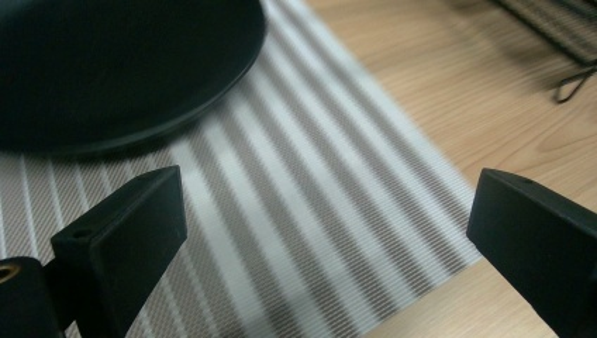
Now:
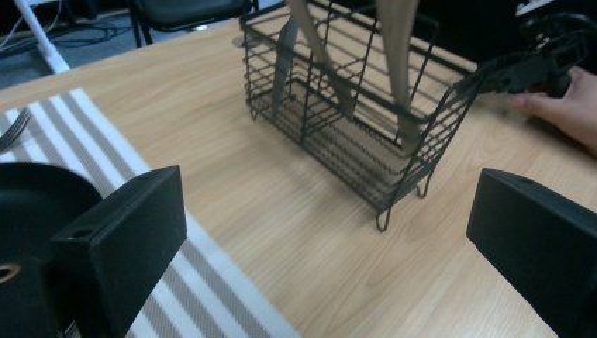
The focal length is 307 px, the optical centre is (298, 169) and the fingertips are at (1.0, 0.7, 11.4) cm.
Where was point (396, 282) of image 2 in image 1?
[574, 155]
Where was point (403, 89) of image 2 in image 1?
out of view
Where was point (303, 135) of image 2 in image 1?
out of view
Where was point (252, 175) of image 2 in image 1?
[405, 18]
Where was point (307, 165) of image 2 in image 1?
[471, 22]
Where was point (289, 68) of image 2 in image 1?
out of view
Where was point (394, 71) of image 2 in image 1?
out of view
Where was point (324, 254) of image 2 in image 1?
[487, 107]
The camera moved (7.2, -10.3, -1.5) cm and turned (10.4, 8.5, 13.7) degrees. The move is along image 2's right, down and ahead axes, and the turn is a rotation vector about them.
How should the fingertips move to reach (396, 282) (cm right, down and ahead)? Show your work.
In image 1: (574, 155)
Lens distortion: small
Corrected for the turn = (574, 155) rotated by (-10.4, -8.5, -13.7) degrees = (496, 156)
Shift in y = 156 - 282 = -126 px
Pixels from centre = 156 - 169 = -13 px
Depth = (focal length · move down - pixels from centre · move ahead) / shift = (307 · (-10.3) - (-13) · (-1.5)) / (-126) = (-3162.1 - 19.5) / (-126) = -3181.6 / (-126) = 25.3 cm
Right of the camera = (x - centre x) · depth / focal length = (396 - 298) · 25.3 / 307 = 8.1 cm
Down from the camera = (y - centre y) · depth / focal length = (282 - 169) · 25.3 / 307 = 9.3 cm
From the fingertips = (right, down, depth) - fingertips = (8.1, 9.3, 25.3) - (1.0, 0.7, 11.4) = (7.1, 8.6, 13.9) cm
Is that point where the fingertips would close? no
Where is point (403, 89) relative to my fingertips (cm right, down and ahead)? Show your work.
In image 1: out of view, so can't triangulate
Depth by eye ≈ 17.1 cm
Right of the camera = (x - centre x) · depth / focal length = (403 - 298) · 17.1 / 307 = 5.8 cm
Down from the camera = (y - centre y) · depth / focal length = (89 - 169) · 17.1 / 307 = -4.5 cm
From the fingertips = (right, down, depth) - fingertips = (5.8, -4.5, 17.1) - (1.0, 0.7, 11.4) = (4.8, -5.2, 5.7) cm
Is that point where the fingertips would close? no
